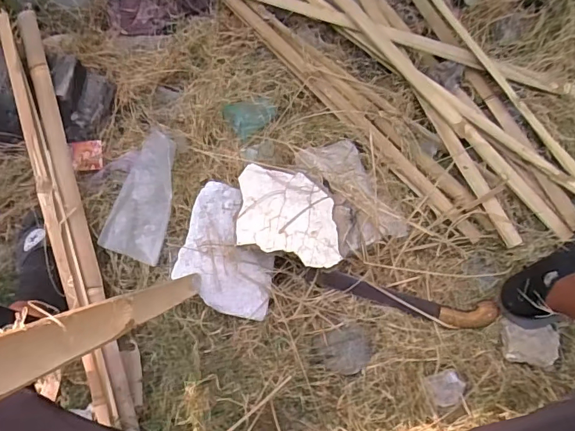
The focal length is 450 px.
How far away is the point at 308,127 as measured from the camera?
2.656 feet

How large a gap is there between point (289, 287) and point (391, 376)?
212mm

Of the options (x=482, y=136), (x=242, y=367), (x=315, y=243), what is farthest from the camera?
(x=482, y=136)

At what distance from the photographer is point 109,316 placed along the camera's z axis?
0.34 metres

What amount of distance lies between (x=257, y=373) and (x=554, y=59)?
823mm

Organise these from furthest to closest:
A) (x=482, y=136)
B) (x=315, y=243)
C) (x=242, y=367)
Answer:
1. (x=482, y=136)
2. (x=242, y=367)
3. (x=315, y=243)

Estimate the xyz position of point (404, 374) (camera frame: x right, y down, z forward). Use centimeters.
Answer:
(18.2, 24.7, 69.9)

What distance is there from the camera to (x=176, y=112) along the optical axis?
2.835 feet

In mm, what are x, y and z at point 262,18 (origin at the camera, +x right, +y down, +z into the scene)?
(-50, -395, 904)

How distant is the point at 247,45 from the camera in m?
0.91

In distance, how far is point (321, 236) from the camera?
2.144ft

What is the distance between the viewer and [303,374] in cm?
68.6

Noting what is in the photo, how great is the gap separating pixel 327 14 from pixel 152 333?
69.4 centimetres

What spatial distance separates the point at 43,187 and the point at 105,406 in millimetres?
349

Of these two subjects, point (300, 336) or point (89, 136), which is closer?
point (300, 336)

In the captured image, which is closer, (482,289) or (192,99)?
(482,289)

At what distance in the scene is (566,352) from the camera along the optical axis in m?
0.69

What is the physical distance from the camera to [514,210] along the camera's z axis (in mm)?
807

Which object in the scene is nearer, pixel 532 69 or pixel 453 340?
pixel 453 340

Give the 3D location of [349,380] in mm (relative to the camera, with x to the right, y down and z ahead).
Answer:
(96, 257, 702)

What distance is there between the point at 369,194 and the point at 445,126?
0.24m

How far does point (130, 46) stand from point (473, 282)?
2.705 feet

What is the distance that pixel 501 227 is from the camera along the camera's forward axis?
0.75 meters
